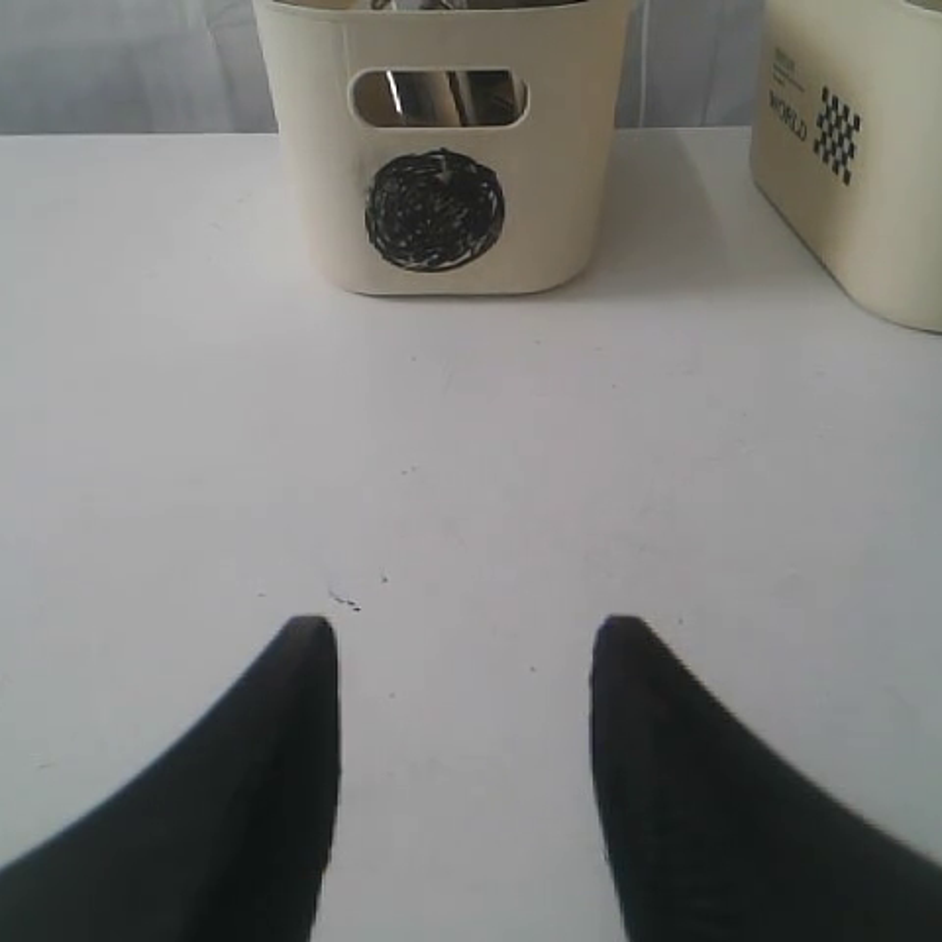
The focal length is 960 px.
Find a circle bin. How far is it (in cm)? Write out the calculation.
Position in the image: (440, 207)
Opposite edges: (283, 147), (609, 147)
Size in the image = 609 - 283 = 326 px
Actual size ~ 15.5 cm
Depth = focal length * actual size / size in the image = 960 * 15.5 / 326 = 45.6 cm
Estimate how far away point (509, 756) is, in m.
0.282
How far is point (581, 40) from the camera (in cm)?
41.0
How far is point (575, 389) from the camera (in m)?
0.435
